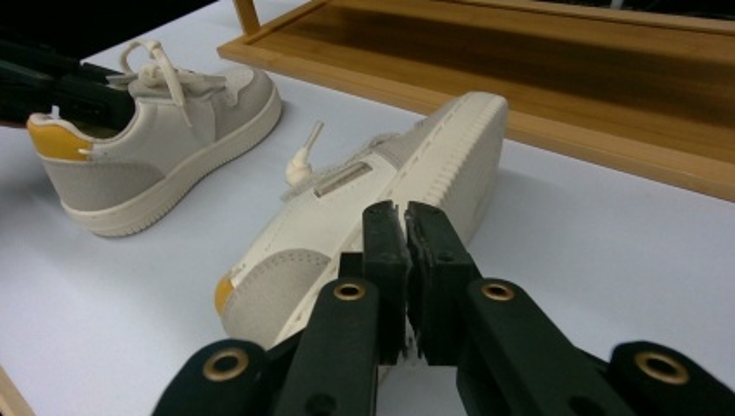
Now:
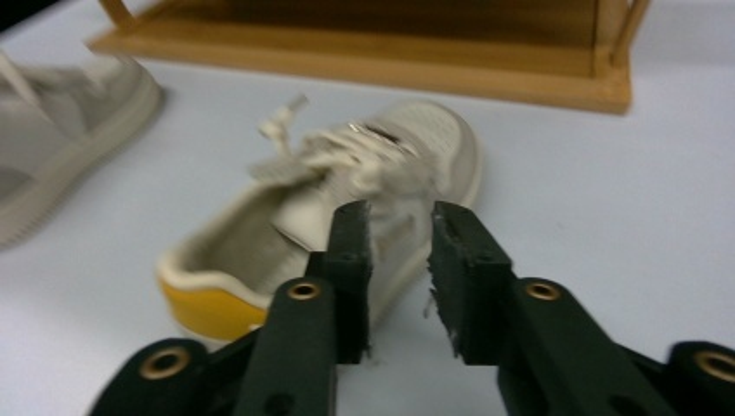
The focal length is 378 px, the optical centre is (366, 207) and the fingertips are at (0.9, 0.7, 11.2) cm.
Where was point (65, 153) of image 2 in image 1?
[193, 155]
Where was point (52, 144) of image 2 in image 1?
[185, 146]
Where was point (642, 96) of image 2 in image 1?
out of view
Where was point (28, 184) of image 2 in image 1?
[157, 180]
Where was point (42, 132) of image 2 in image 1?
[179, 133]
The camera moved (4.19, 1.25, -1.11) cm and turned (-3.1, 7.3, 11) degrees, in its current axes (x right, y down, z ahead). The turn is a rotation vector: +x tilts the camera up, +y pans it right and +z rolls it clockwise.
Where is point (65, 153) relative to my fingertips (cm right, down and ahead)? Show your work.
Same point in image 1: (193, 155)
Lens distortion: small
Without the rotation = (193, 155) rotated by (3.1, -7.3, -11) degrees = (120, 171)
Disparity in x = 120 − 65 = 55 px
Pixels from centre = 120 − 366 = -246 px
Depth = (focal length × move right − pixels from centre × move ahead) ÷ disparity = (378 × 4.19 − (-246) × (-1.11)) ÷ 55 = (1583.82 − 273.06) ÷ 55 = 1310.76 ÷ 55 = 23.8 cm
Right of the camera ≈ -19.2 cm
Down from the camera ≈ -3.4 cm
From the fingertips = (right, down, depth) − fingertips = (-19.2, -3.4, 23.8) − (0.9, 0.7, 11.2) = (-20.1, -4.1, 12.6) cm
Between the fingers? no
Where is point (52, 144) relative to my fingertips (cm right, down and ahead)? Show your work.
Same point in image 1: (185, 146)
Lens distortion: small
Without the rotation = (185, 146) rotated by (3.1, -7.3, -11) degrees = (109, 163)
Disparity in x = 109 − 52 = 57 px
Pixels from centre = 109 − 366 = -257 px
Depth = (focal length × move right − pixels from centre × move ahead) ÷ disparity = (378 × 4.19 − (-257) × (-1.11)) ÷ 57 = (1583.82 − 285.27) ÷ 57 = 1298.55 ÷ 57 = 22.8 cm
Right of the camera ≈ -19.2 cm
Down from the camera ≈ -3.8 cm
From the fingertips = (right, down, depth) − fingertips = (-19.2, -3.8, 22.8) − (0.9, 0.7, 11.2) = (-20.1, -4.5, 11.6) cm
Between the fingers? no
